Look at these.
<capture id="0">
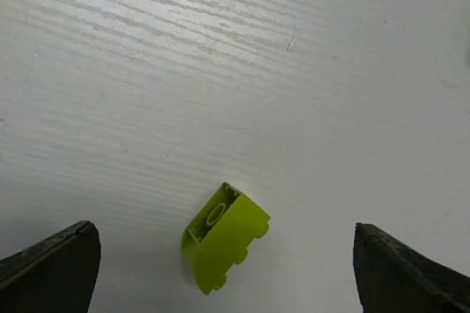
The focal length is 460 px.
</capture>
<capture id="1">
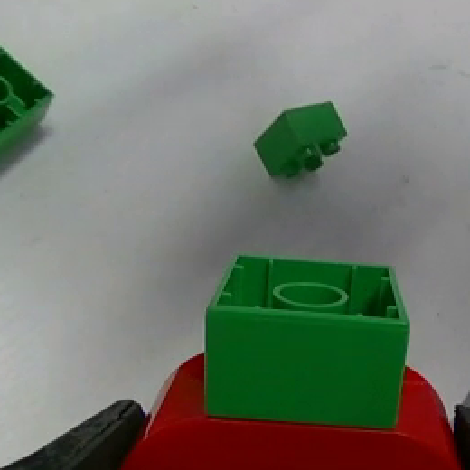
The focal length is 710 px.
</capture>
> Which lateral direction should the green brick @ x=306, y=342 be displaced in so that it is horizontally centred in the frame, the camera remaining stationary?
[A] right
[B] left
[B] left
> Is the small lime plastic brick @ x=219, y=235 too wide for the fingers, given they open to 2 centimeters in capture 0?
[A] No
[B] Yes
[B] Yes
